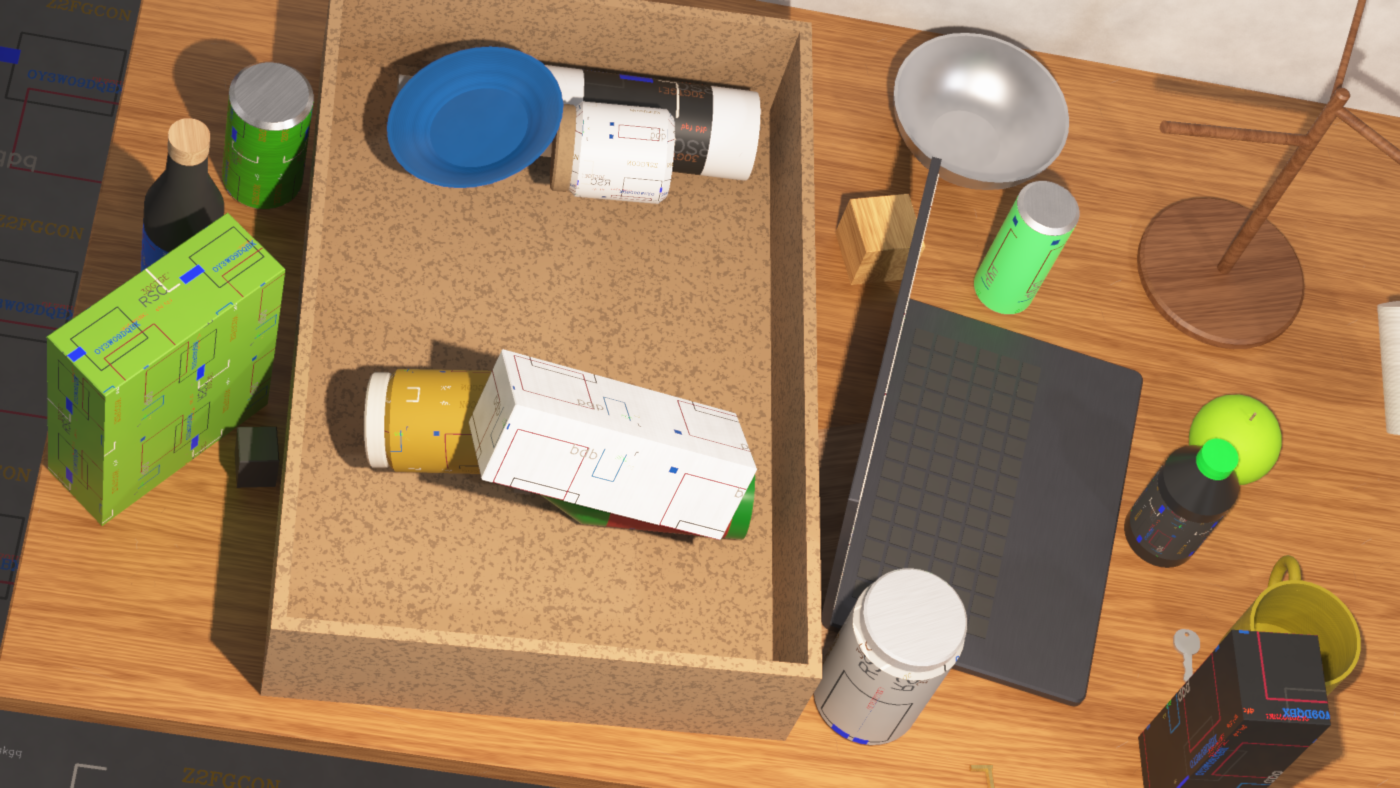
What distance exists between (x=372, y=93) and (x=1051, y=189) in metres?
0.577

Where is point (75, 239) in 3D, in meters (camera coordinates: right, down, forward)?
(-0.722, -0.179, 3.152)

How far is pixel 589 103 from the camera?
2.216 metres

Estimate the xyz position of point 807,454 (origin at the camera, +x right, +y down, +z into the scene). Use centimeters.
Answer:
(8.2, 4.6, 208.4)

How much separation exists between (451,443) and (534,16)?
0.419 metres

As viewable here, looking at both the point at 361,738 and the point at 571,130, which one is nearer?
the point at 361,738

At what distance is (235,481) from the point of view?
211.0 centimetres

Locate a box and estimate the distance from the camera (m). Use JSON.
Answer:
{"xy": [1239, 715], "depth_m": 1.956}

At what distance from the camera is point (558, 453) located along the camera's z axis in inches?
77.53

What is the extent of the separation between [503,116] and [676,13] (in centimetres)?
17.3

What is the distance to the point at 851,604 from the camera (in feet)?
7.053

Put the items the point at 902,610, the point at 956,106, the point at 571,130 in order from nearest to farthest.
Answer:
the point at 902,610 → the point at 571,130 → the point at 956,106

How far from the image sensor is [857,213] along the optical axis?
2.288 meters

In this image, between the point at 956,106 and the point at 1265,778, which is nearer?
the point at 1265,778

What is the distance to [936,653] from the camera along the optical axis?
78.18 inches

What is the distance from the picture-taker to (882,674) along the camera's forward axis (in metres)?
1.997

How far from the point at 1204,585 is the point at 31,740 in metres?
1.284

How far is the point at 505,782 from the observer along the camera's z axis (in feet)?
9.611
